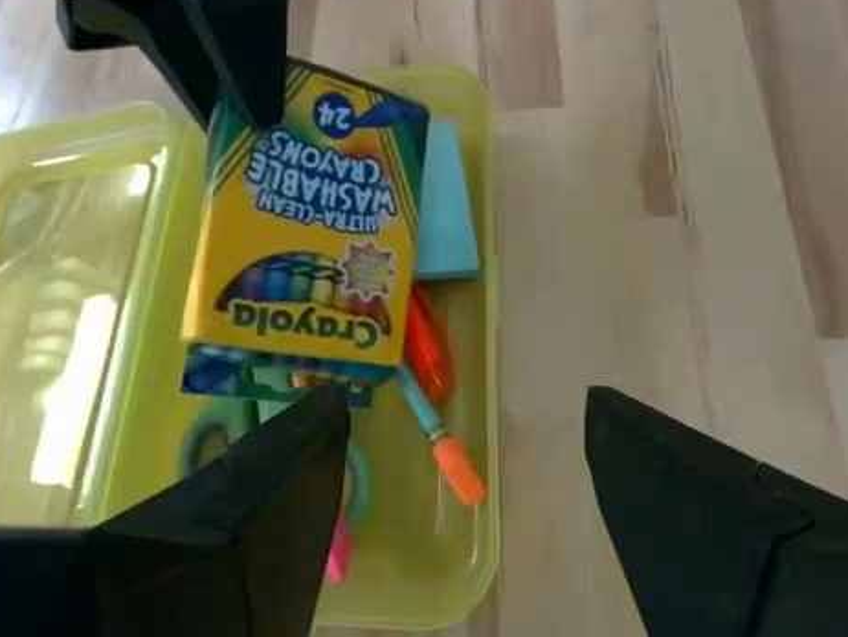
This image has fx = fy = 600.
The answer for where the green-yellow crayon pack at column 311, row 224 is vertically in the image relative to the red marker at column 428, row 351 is up.
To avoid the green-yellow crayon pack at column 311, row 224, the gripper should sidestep right.
